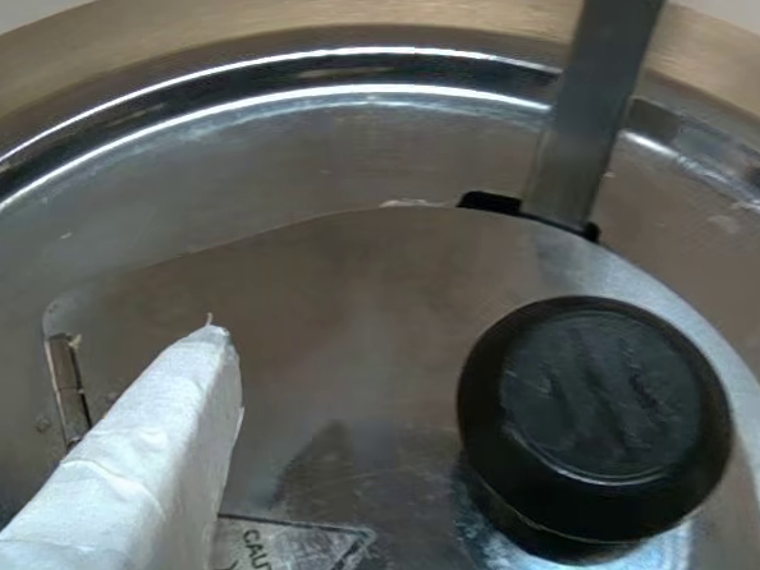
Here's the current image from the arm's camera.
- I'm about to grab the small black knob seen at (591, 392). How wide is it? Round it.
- Approximately 4 cm.
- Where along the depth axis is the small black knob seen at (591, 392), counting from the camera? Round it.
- Approximately 12 cm.
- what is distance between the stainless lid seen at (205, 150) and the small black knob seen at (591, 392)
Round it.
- Approximately 11 cm.
